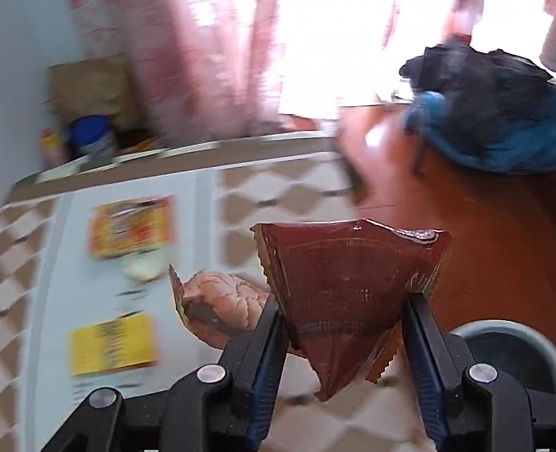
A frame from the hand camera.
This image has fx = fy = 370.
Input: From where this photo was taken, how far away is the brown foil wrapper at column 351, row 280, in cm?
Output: Roughly 10.7 cm
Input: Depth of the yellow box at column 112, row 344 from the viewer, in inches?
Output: Roughly 13.9 in
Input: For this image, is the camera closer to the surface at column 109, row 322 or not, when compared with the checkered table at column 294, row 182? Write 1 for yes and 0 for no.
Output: 1
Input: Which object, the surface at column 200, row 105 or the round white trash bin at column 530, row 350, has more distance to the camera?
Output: The surface at column 200, row 105
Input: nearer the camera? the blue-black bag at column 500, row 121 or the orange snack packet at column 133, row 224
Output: The orange snack packet
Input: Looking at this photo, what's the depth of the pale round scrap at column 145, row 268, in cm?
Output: Roughly 41.9 cm
